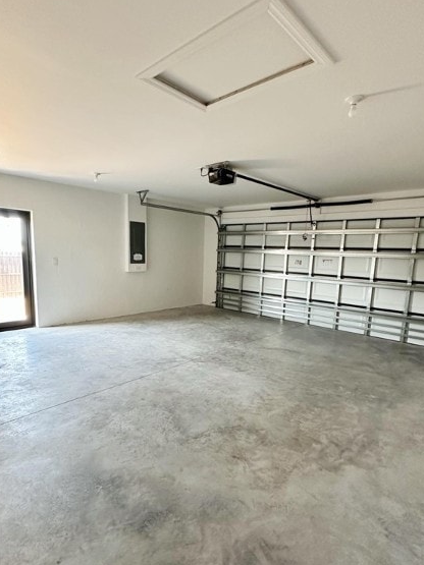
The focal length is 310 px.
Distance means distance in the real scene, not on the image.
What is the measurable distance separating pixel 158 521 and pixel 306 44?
250cm

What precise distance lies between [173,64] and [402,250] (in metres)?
4.84

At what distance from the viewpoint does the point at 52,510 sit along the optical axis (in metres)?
1.50

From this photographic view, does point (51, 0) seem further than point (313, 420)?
No

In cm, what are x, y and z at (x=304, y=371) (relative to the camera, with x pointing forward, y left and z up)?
(364, -109, -107)

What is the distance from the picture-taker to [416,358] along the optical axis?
4.33 meters

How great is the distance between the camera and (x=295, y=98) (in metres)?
2.20

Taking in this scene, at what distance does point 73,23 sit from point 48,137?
1810 millimetres

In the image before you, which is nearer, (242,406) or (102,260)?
(242,406)

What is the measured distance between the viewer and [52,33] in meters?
1.56

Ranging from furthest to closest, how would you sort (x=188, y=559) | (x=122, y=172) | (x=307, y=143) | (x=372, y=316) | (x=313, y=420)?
(x=372, y=316)
(x=122, y=172)
(x=307, y=143)
(x=313, y=420)
(x=188, y=559)

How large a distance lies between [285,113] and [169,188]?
3.50m

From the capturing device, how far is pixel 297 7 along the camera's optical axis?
4.62 ft

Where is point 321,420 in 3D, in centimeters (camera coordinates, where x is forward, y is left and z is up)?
(252, -90, -116)

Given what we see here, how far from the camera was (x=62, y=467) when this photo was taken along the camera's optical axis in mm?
1812

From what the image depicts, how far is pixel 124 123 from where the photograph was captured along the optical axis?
269 centimetres

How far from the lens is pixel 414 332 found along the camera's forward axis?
16.8 ft

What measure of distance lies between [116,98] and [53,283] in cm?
393

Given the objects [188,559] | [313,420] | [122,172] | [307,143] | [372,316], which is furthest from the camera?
[372,316]

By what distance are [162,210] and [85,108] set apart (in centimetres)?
454

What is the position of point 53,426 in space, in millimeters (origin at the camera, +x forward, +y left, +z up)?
(2251, 1220, -1111)

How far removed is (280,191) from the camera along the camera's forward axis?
216 inches

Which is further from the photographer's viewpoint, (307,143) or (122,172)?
(122,172)
